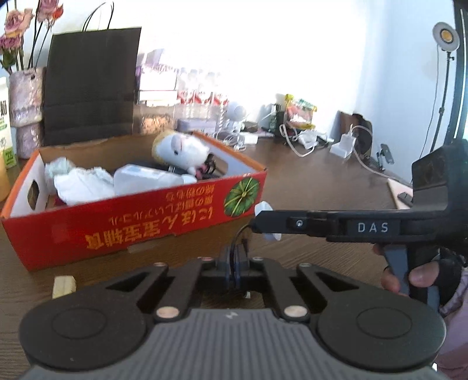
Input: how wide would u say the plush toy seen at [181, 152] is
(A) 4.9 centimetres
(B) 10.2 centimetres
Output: A
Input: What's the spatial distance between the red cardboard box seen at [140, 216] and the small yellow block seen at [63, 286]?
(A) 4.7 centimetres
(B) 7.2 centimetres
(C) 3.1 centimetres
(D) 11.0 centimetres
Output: D
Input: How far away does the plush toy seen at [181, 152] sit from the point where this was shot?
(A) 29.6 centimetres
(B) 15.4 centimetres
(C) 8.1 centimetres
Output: A
